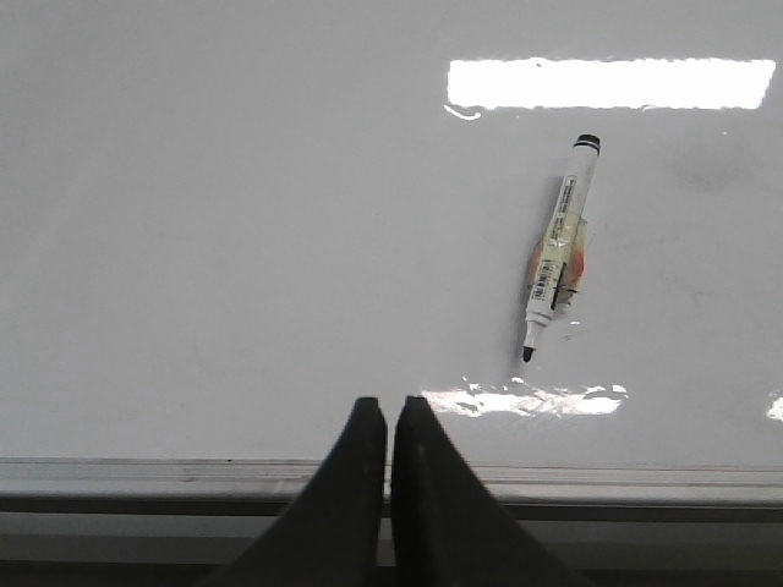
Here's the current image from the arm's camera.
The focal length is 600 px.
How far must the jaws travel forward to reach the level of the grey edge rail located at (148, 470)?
164 millimetres
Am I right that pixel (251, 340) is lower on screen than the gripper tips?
no
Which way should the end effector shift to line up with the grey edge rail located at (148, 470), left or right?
left
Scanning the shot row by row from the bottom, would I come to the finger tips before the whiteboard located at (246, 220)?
yes
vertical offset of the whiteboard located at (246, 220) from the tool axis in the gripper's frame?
down 27 millimetres
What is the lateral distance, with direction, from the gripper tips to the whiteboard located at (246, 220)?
left 83 millimetres
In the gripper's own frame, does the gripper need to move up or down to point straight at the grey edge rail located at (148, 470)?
down
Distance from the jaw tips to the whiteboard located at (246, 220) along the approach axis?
251 millimetres
